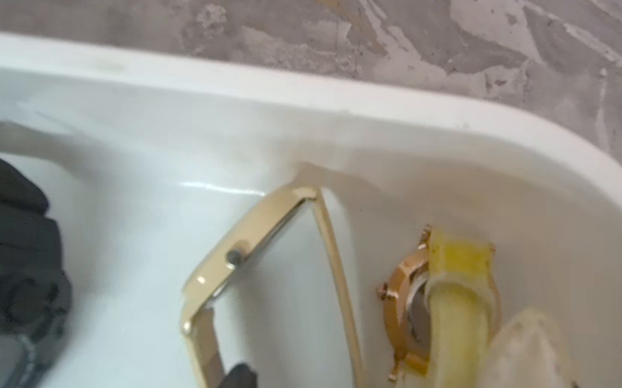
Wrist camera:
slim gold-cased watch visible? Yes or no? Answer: Yes
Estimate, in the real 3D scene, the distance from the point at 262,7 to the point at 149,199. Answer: Roughly 64 mm in a straight line.
